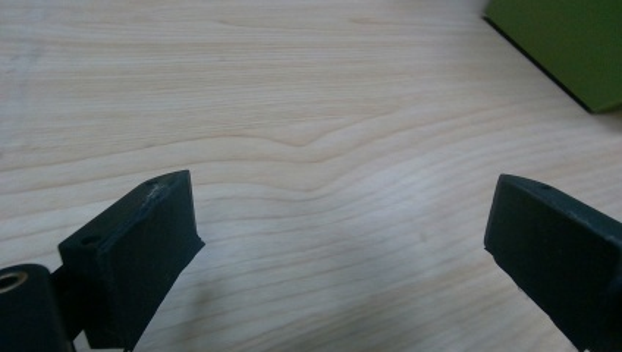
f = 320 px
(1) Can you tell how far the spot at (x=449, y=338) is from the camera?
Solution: About 0.108 m from the camera.
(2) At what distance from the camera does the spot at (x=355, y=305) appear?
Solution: Estimated at 0.110 m.
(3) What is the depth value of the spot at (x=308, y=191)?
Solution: 0.134 m, roughly.
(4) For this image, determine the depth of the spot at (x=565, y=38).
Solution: It's roughly 0.205 m from the lens.
